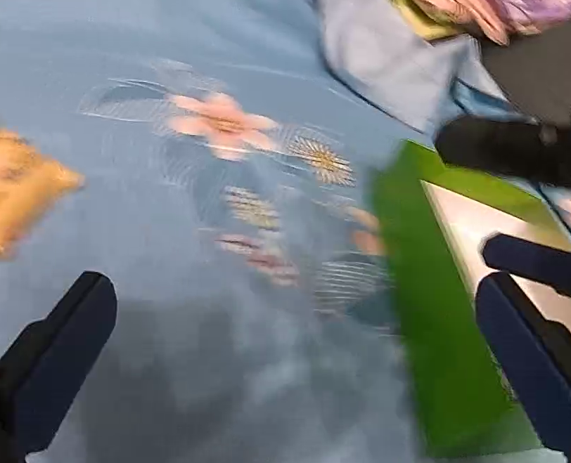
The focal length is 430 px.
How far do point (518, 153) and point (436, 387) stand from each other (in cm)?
17.9

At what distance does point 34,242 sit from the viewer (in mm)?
233

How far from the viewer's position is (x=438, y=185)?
0.40m

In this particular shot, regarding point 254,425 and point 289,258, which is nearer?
point 254,425

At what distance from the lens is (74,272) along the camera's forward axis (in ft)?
0.76

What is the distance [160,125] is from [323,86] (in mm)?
277

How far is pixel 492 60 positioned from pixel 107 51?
0.66 metres

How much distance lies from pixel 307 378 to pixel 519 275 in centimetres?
13.0

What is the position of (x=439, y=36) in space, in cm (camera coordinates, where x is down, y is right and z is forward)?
(-32.7, 26.5, 65.3)

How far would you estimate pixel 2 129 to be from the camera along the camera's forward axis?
10.89 inches

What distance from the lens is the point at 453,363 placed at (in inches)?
9.21

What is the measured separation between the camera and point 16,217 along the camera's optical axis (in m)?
0.22

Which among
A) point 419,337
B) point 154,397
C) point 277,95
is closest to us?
point 154,397

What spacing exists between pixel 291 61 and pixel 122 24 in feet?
0.79

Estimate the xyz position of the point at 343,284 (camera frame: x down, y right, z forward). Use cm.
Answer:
(3.9, 4.1, 31.1)

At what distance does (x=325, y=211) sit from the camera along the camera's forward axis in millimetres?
364

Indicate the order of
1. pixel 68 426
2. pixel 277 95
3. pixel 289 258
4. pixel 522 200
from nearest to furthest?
pixel 68 426
pixel 289 258
pixel 522 200
pixel 277 95

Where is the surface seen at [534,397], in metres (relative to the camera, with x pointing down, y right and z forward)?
(0.039, 0.053, 0.079)

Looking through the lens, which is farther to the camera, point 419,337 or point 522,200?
point 522,200

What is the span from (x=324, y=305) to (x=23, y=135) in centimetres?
25.6

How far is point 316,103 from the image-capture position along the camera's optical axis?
0.51 metres

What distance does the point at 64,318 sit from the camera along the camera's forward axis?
89mm

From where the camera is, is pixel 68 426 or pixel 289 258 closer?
pixel 68 426
